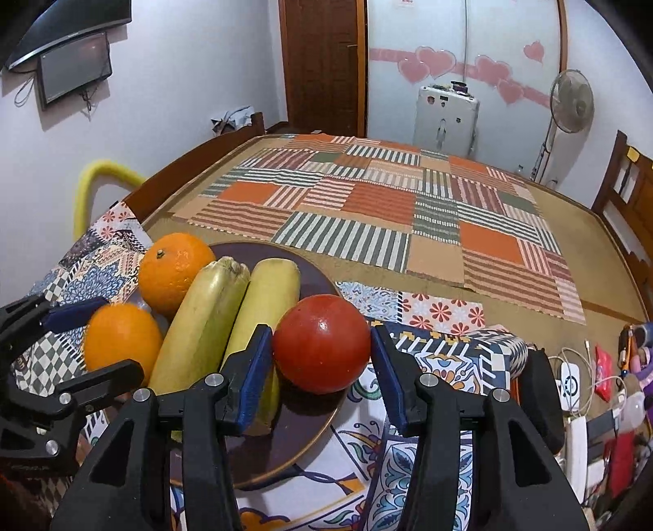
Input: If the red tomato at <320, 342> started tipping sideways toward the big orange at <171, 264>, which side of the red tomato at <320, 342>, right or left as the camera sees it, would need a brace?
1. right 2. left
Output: 2.
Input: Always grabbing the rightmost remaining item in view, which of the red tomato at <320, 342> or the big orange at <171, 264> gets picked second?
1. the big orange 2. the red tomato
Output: 1.
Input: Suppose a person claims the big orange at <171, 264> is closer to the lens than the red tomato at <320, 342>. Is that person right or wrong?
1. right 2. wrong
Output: 2.
